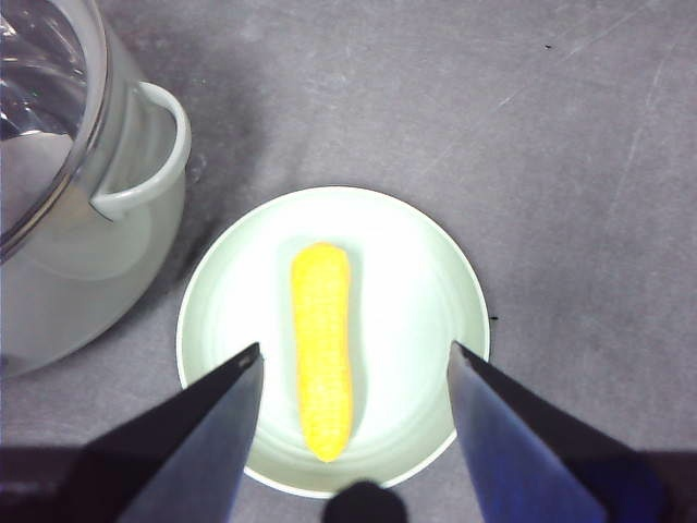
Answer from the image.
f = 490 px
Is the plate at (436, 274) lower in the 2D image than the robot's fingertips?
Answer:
no
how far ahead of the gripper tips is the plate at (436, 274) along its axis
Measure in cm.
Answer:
20.3 cm
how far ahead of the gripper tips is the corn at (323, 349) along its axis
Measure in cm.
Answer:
14.4 cm
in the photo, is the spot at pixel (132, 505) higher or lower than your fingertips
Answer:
lower
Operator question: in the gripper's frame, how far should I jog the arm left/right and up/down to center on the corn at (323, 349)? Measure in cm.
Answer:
2.0 cm to the left / 8.7 cm down
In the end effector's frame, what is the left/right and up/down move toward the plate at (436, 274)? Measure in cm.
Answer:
5.6 cm to the right / 6.2 cm down
